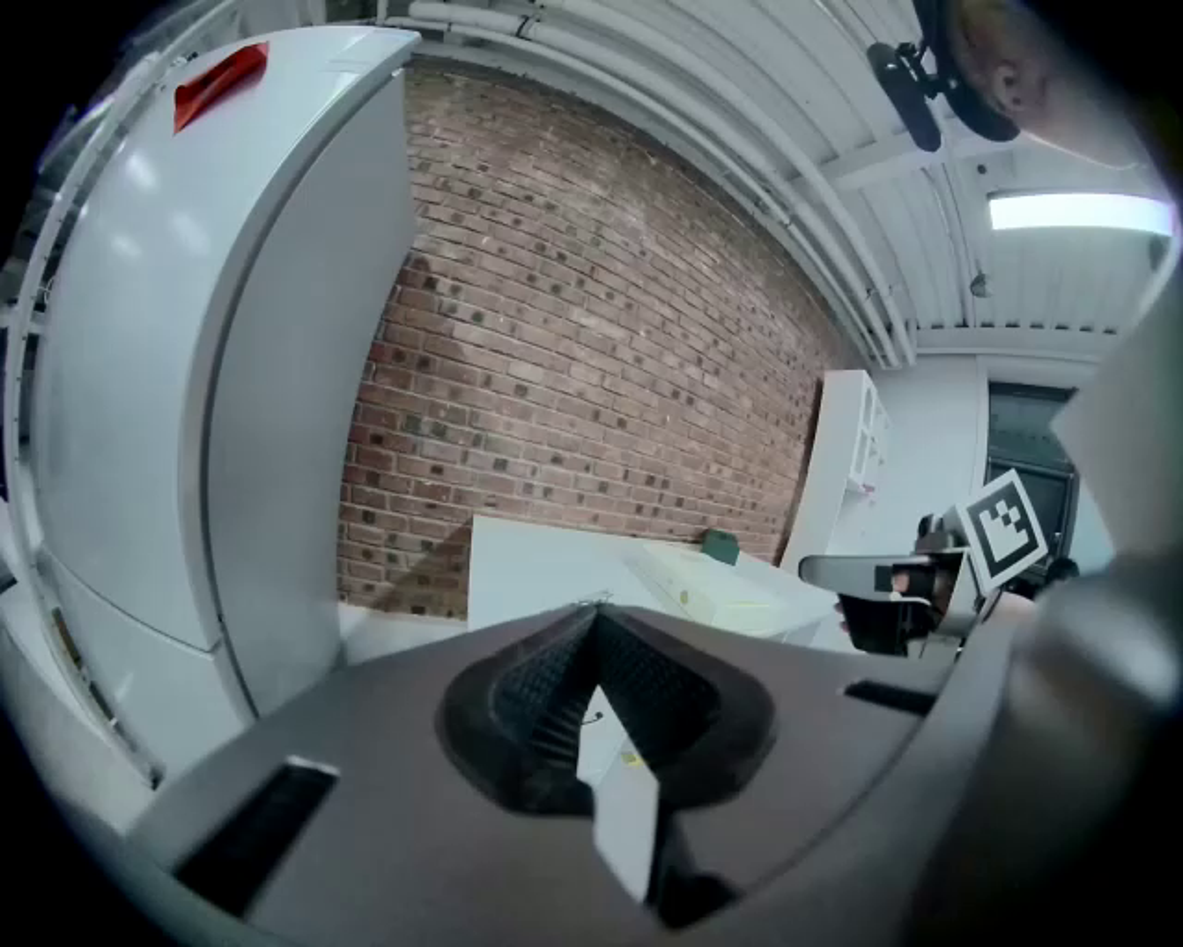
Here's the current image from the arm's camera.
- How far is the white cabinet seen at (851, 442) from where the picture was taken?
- Looks like 129.8 centimetres.
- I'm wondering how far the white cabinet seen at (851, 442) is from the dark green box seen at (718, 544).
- About 116.3 centimetres, straight-line.
